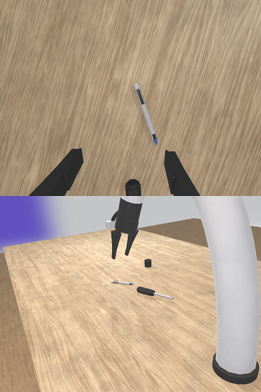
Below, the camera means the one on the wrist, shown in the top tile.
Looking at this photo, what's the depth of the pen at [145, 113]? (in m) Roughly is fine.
0.21 meters

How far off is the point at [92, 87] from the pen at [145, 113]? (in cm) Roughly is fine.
10 centimeters

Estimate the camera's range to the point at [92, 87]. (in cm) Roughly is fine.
23 centimeters

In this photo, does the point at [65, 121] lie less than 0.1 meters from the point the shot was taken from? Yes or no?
no

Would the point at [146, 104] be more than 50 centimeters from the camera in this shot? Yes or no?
no

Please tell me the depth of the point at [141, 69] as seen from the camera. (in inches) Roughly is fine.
9 inches

